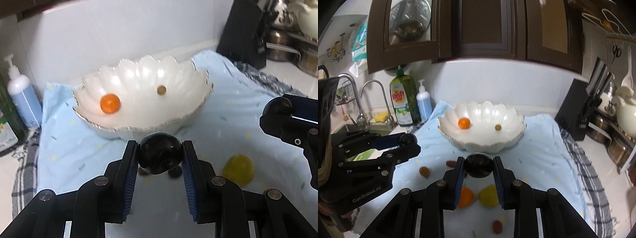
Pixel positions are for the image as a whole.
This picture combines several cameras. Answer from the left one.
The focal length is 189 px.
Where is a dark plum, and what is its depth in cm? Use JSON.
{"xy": [160, 153], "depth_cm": 10.6}
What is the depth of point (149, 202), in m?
0.234
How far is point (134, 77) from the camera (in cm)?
48.6
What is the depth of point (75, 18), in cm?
38.5
